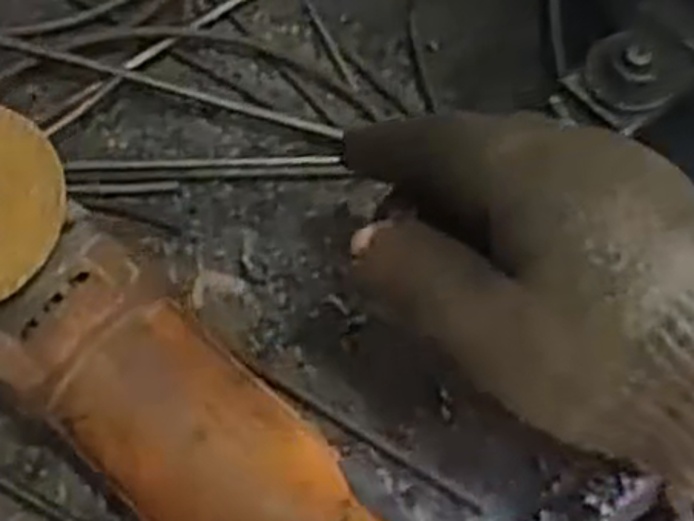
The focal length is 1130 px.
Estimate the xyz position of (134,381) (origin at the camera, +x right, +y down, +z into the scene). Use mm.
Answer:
(-72, 41, 381)

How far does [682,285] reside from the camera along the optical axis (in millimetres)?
320

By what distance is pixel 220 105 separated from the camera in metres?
0.503

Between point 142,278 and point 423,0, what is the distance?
215 mm

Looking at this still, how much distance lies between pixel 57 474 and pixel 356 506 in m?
0.130

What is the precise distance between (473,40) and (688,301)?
0.233 m

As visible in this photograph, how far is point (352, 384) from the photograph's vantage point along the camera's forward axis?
1.510 ft

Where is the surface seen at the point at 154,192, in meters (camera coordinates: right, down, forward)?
(-0.084, -0.029, 0.486)

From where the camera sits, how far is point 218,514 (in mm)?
374

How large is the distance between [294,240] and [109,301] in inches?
4.49

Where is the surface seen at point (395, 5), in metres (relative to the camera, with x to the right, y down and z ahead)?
(0.023, -0.121, 0.531)

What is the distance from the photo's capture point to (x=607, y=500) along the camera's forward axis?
17.51 inches

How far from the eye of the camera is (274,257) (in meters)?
0.478

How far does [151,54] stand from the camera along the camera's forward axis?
0.503 meters

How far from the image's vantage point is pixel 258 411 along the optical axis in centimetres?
38.5

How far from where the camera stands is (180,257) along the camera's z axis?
0.477 meters
